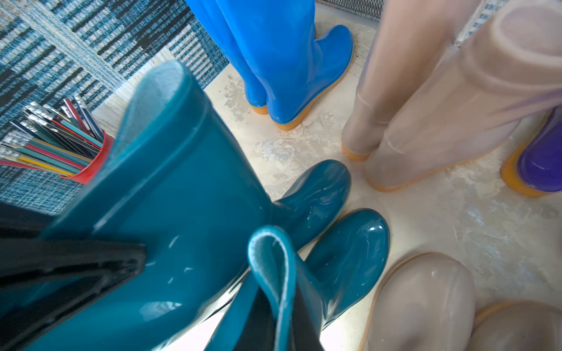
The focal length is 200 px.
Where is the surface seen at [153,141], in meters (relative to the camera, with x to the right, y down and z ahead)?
(-0.052, -0.013, 0.083)

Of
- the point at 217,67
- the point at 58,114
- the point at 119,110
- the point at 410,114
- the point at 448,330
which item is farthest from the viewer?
the point at 217,67

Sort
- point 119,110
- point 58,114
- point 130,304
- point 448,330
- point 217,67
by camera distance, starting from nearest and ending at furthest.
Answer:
point 130,304
point 448,330
point 58,114
point 119,110
point 217,67

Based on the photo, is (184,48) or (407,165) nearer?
(407,165)

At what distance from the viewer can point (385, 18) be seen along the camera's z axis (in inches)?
5.96

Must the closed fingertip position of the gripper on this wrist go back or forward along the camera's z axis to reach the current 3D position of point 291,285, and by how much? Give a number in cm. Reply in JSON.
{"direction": "back", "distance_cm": 2.2}

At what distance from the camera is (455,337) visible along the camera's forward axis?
0.688 ft

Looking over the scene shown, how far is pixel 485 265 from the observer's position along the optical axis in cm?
25.8

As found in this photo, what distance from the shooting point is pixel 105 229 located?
3.26 inches

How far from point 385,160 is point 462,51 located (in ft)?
0.540

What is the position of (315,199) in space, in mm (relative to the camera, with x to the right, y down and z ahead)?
(54, 35, 286)

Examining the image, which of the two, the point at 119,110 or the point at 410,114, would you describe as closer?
the point at 410,114

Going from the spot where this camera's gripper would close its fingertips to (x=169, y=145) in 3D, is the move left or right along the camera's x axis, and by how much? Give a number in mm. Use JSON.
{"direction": "left", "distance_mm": 48}

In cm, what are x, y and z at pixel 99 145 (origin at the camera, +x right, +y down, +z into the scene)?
(-31.3, -4.7, 34.6)

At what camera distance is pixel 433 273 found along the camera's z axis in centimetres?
23.9

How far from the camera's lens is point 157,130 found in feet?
0.270

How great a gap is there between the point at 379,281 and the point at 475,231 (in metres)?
0.147

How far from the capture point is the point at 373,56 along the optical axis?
18.5cm

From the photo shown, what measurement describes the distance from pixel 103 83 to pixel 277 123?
359mm

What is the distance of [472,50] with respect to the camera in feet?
0.304

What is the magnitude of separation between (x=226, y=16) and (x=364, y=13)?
39.9 cm

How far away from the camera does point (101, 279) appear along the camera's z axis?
0.271 feet

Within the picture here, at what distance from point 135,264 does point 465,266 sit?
367 mm

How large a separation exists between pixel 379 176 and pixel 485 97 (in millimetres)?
196

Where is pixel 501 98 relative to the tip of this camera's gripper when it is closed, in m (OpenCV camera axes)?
(0.112, -0.086, 0.003)

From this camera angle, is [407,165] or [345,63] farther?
[345,63]

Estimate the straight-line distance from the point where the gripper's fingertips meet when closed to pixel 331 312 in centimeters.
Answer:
20.3
